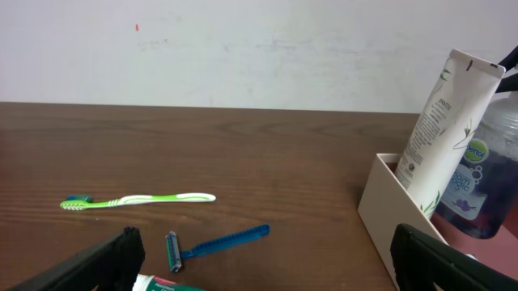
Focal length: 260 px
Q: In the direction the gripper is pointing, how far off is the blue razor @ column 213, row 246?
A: 14.0 cm.
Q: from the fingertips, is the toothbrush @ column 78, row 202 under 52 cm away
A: Yes.
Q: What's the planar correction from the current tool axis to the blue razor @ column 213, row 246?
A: 5.2 cm to the left, 15.4 cm down.
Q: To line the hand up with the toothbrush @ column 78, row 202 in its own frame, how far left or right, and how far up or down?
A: 23.2 cm to the left, 13.7 cm down.
